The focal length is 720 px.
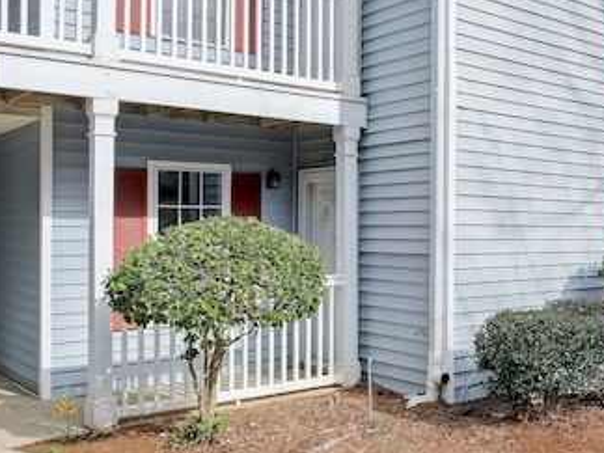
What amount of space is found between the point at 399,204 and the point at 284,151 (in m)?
2.15

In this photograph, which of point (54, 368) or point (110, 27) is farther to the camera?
point (54, 368)

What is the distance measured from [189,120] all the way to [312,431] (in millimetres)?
3800

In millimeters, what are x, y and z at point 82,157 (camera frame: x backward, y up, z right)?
(-7581, 679, -2136)

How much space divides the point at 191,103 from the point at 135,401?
8.89ft

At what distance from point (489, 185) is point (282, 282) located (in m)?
2.63

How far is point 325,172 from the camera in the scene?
8.45 meters

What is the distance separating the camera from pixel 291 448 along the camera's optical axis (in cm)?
549

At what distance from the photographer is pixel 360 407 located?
21.7 ft

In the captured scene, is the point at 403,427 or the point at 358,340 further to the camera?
the point at 358,340

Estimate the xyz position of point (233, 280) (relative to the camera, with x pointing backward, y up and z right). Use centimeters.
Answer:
(-533, -39, -48)

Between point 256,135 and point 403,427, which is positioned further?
point 256,135

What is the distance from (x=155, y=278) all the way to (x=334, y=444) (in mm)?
1815

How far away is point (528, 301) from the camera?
738 centimetres

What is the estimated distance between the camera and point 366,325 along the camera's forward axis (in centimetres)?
753

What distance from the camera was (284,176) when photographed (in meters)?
8.83

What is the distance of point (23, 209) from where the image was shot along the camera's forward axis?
8100 mm

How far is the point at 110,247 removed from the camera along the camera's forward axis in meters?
6.14

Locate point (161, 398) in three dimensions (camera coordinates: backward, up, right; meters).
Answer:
(-6.73, -1.55, -1.24)

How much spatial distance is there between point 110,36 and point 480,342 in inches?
156

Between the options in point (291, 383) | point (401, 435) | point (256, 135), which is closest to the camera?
point (401, 435)

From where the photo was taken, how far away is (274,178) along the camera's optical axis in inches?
342

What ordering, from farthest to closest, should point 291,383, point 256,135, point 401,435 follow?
point 256,135
point 291,383
point 401,435
